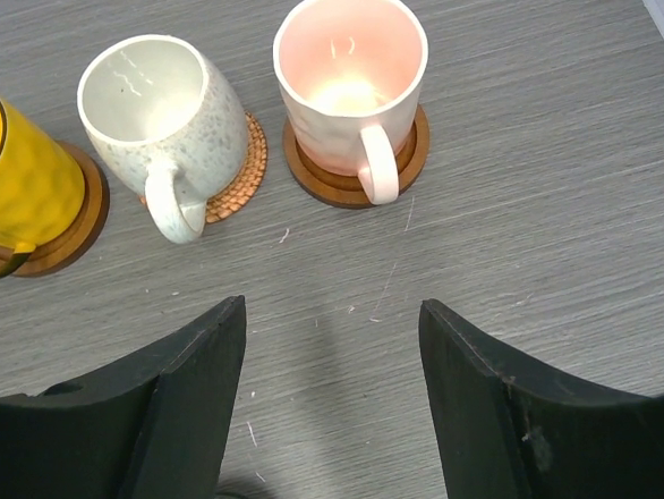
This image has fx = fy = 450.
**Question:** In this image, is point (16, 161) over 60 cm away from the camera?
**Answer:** no

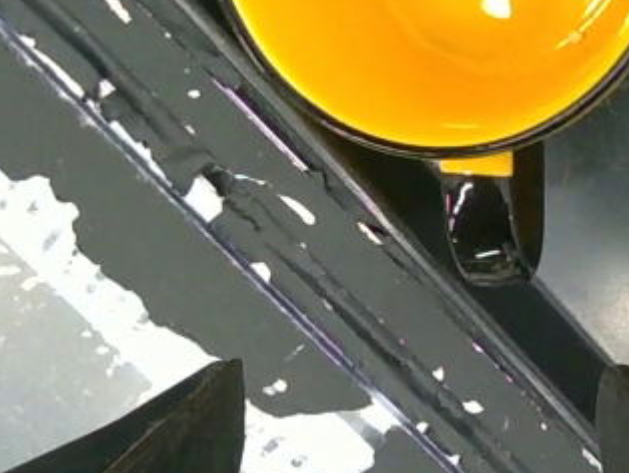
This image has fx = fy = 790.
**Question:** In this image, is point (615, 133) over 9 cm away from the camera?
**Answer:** yes

